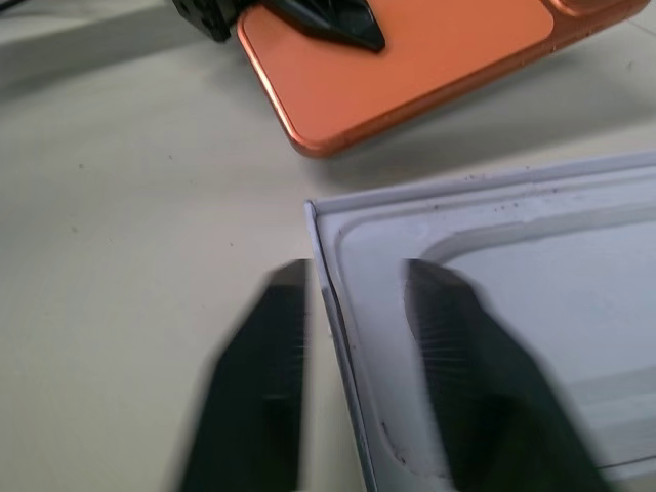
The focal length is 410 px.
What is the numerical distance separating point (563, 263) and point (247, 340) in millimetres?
111

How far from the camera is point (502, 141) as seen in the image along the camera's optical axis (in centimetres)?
18.0

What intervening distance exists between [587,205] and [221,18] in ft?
0.549

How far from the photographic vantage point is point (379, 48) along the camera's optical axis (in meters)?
0.153

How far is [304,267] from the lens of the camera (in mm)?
97

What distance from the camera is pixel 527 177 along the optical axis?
14.3cm

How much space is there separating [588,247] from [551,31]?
8.3 cm

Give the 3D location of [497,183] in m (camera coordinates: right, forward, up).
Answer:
(0.062, 0.143, 0.022)

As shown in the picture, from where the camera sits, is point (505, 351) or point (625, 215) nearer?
point (505, 351)

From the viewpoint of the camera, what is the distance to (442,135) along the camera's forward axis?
184mm

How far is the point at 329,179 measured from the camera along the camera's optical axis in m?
0.174

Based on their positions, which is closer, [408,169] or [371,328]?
[371,328]

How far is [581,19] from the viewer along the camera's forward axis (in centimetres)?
15.1

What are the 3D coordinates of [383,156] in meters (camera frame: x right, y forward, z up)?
(0.027, 0.179, 0.040)

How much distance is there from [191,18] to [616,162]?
0.191 meters

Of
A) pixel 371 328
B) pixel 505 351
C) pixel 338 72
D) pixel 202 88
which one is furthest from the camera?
pixel 202 88

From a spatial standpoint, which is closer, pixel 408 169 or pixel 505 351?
pixel 505 351

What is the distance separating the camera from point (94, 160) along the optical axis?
0.624 ft

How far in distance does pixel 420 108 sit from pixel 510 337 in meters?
0.106

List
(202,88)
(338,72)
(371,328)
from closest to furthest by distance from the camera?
(371,328)
(338,72)
(202,88)

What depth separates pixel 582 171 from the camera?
0.146 m

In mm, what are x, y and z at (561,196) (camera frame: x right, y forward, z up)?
(84, 142, 17)
